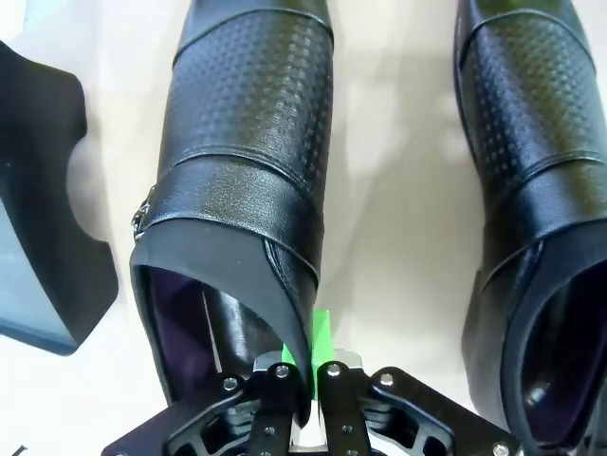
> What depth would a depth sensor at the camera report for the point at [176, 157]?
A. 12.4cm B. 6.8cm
A
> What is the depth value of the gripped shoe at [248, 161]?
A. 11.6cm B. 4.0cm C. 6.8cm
A
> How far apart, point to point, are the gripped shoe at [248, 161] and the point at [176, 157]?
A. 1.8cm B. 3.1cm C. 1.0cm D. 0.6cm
B
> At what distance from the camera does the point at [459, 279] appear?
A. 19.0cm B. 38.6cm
A
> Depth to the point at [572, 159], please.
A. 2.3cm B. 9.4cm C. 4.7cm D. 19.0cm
B
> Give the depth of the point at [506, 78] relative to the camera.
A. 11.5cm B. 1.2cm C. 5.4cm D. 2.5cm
A
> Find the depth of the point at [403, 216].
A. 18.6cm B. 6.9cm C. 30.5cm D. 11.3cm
A
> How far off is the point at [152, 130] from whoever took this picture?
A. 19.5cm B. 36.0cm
A
